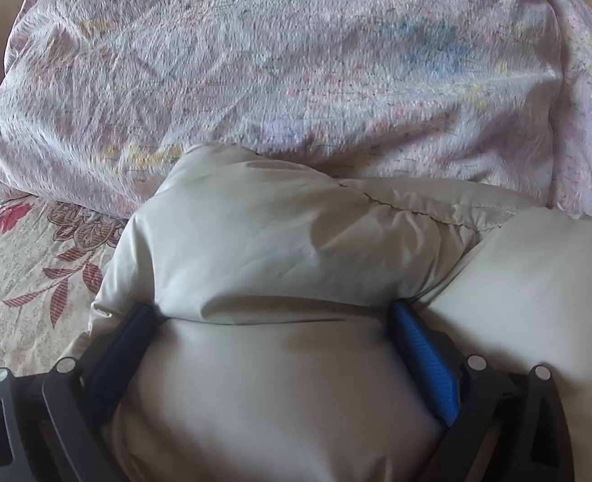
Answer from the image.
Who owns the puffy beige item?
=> I can't tell from the photo who owns it.
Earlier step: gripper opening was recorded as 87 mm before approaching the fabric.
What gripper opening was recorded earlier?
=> 87 mm
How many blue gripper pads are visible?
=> There are two blue gripper pads.
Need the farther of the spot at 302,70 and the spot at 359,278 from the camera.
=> The spot at 302,70 is more distant.
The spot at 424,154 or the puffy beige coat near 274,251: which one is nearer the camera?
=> It's the puffy beige coat near 274,251.
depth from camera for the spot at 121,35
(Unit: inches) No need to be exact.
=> 5 in.
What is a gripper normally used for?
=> Grasping and holding objects
